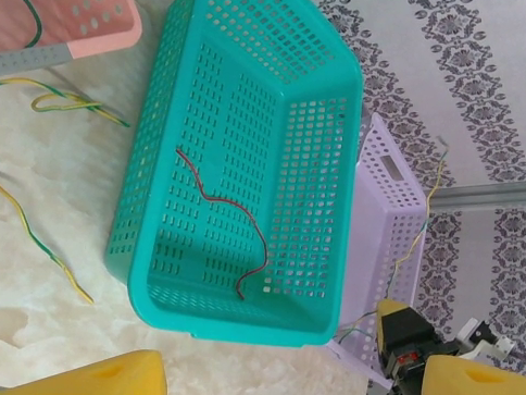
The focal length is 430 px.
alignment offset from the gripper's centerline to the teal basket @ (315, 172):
Right: 1.0 inches; down: 4.3 inches
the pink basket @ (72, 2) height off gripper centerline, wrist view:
Up: 3.1 inches
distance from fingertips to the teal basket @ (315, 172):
17.4 inches
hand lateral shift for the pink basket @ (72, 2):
Left: 7.0 inches
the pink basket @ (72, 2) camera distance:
13.2 inches
